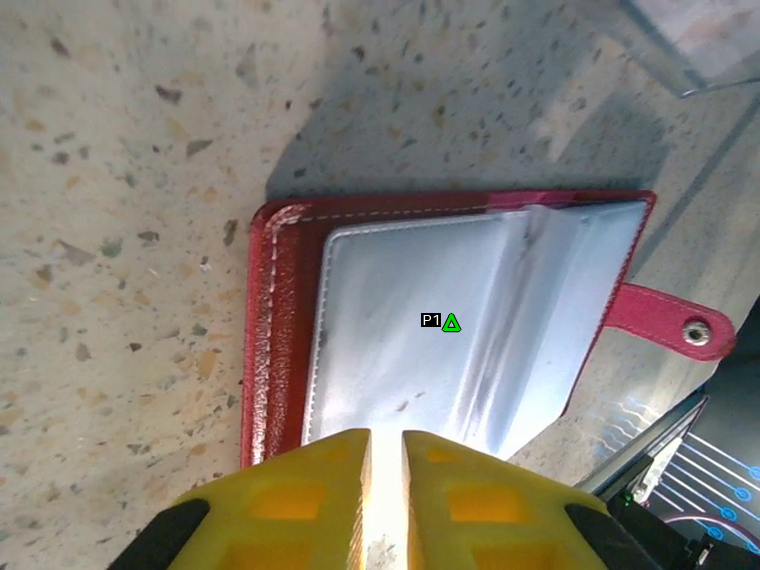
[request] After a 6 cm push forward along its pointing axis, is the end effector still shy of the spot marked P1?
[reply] nope
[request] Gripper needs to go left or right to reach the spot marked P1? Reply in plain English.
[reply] Right.
